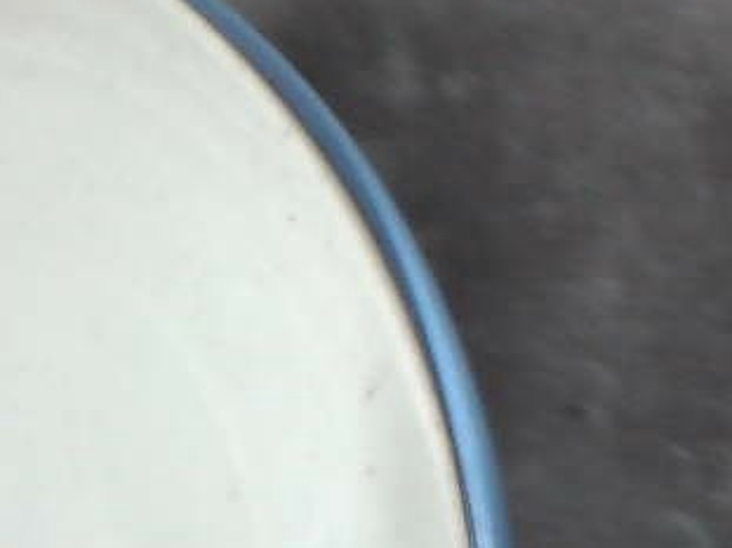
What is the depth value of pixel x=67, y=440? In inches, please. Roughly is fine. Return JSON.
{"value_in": 6}
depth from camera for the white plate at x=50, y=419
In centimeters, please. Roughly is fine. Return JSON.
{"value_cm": 16}
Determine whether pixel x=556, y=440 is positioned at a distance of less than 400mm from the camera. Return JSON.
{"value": true}
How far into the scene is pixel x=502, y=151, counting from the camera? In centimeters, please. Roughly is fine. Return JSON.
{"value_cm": 26}
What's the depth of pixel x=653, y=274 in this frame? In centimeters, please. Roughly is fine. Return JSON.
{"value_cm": 23}
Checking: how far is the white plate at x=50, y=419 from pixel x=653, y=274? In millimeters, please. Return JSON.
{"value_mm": 132}
